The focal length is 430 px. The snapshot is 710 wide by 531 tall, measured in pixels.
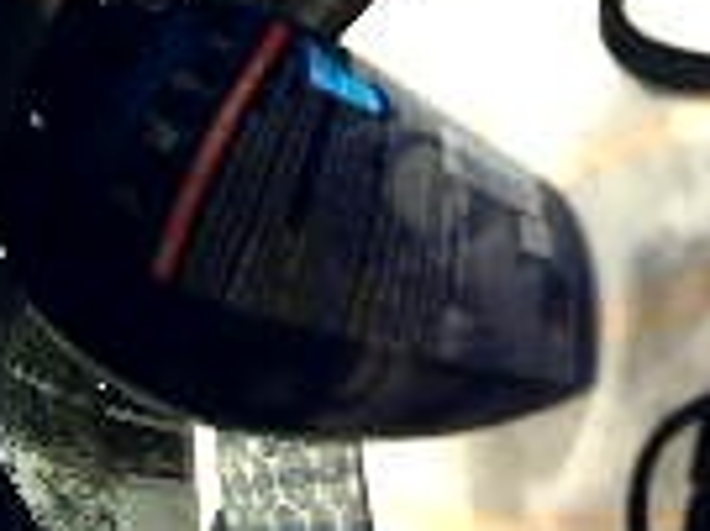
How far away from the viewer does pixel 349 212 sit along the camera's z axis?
8.1 cm

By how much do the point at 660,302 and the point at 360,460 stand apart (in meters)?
0.16

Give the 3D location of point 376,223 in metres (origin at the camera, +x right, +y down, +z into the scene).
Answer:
(0.004, -0.008, 0.084)

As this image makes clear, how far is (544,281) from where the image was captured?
0.11 m

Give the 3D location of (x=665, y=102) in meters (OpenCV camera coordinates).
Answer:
(0.102, -0.059, 0.114)

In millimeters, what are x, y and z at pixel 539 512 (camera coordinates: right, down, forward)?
(47, 79, 115)

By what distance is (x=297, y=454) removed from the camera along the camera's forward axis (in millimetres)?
241

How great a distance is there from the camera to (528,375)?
9.9 centimetres

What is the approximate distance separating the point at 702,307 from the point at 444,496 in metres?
0.12

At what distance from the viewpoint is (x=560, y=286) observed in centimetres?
11.1

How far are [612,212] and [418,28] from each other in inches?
11.26

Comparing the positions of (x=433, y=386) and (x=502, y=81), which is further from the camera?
(x=502, y=81)

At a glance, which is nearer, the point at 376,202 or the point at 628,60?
the point at 376,202

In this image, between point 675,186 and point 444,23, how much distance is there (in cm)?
25.5

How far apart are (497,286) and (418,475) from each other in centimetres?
10.5

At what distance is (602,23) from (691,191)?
9.5 cm

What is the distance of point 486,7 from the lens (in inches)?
10.00

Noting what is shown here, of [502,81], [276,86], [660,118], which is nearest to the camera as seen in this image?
[276,86]

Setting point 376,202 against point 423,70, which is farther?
point 423,70

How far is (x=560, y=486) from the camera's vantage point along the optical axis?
0.11 meters

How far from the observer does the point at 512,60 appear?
7.92 inches

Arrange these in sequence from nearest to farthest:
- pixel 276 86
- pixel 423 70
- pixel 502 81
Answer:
pixel 276 86
pixel 502 81
pixel 423 70

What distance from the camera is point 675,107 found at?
0.360 feet
